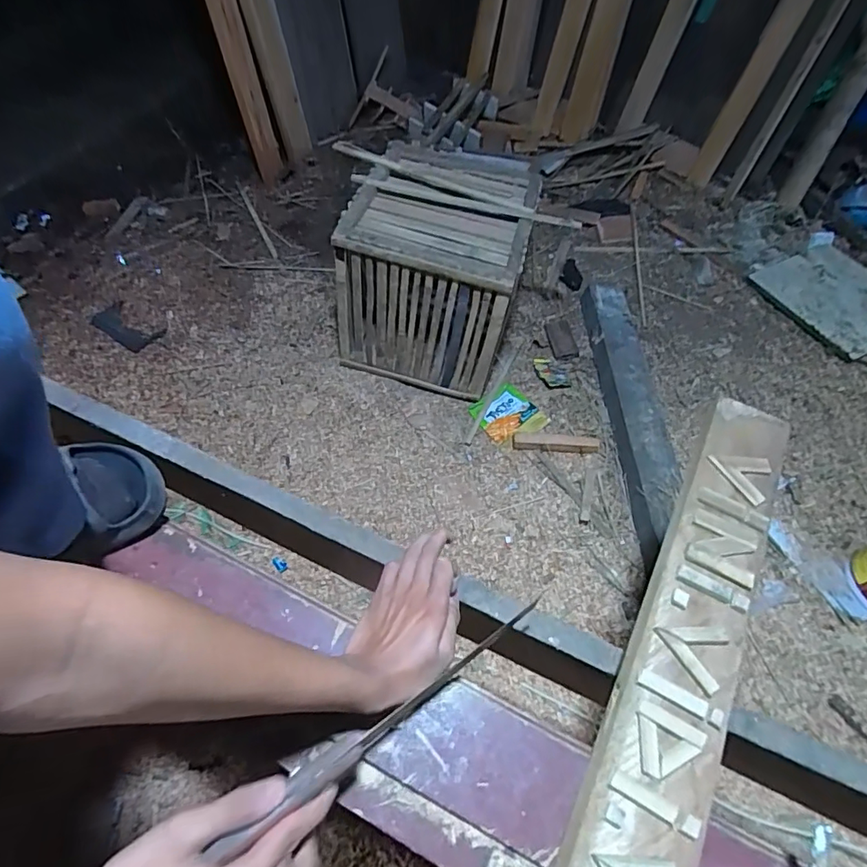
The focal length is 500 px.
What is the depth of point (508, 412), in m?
1.31
